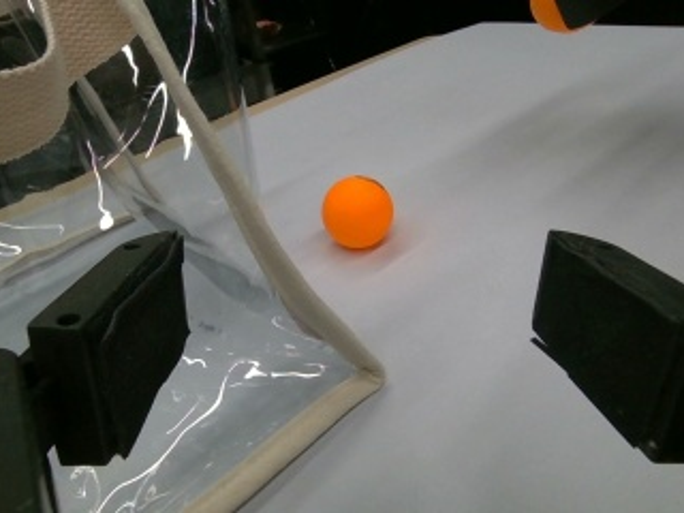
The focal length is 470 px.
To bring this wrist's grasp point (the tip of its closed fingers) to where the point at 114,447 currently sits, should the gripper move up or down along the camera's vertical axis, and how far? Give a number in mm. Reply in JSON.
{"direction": "down", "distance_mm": 28}

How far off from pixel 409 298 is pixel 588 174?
0.526 ft

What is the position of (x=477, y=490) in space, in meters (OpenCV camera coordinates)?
(0.044, 0.076, 0.151)

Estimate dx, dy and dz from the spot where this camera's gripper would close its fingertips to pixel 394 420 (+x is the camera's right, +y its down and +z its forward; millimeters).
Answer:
(13, 60, 64)

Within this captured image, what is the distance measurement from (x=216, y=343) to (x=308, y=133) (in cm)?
25.6

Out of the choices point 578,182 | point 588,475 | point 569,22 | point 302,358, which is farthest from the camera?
point 578,182

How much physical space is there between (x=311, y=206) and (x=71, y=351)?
0.846 feet

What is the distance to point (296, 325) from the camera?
22.5 cm

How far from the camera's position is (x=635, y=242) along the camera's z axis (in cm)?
23.8

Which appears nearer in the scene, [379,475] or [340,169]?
[379,475]

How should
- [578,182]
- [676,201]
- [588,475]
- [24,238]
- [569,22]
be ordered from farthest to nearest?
[24,238] > [578,182] > [676,201] > [569,22] > [588,475]

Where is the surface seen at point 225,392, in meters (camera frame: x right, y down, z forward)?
(-0.050, 0.058, 0.198)

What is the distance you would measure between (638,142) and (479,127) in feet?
0.369

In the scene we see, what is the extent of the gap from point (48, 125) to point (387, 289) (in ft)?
0.529

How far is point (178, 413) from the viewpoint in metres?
0.192

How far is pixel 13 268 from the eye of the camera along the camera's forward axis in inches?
11.82

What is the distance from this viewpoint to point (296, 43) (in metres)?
1.733

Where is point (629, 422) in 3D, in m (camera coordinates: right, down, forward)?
(0.048, 0.028, 0.078)

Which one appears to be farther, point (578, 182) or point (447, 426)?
point (578, 182)

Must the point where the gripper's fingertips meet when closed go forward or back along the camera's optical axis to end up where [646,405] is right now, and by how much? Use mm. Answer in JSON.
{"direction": "back", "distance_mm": 37}

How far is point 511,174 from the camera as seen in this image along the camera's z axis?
0.313 metres

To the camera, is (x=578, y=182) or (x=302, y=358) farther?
(x=578, y=182)

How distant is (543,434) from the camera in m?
0.163

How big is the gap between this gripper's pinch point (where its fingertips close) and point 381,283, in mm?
131

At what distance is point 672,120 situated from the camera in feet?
1.123

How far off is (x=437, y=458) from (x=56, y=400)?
13.0 cm

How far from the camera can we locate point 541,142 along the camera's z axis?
34.3cm
